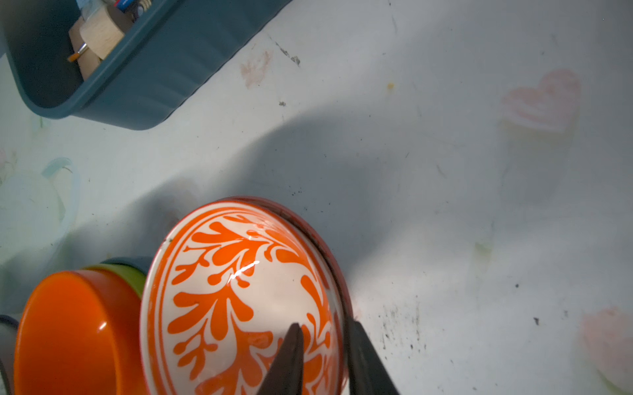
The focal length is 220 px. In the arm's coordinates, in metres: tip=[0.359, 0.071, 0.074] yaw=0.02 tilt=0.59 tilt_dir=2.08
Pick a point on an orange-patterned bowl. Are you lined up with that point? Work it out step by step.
Orange-patterned bowl: pixel (233, 293)
Going straight down, the gripper lands at: (346, 284)
Gap right in the image ≈ -0.061 m
Gap up in the image ≈ 0.001 m
Image right, in the arm's axes = (cos(yaw), sin(yaw)) = (cos(0.02), sin(0.02)) = (1.000, 0.020)
Image up, in the arm's axes = (-sin(yaw), cos(yaw)) = (-0.020, 1.000)
Move = gap right * image right + gap up * image up = -0.061 * (1.000, 0.020) + 0.001 * (-0.020, 1.000) = (-0.061, 0.000) m
Target = tip + move = (0.359, 0.071) + (-0.061, 0.000) = (0.298, 0.071) m
Length of the move = sqrt((-0.061)^2 + 0.000^2) = 0.061 m
Lined up (within 0.02 m)? 0.061 >= 0.02, so no
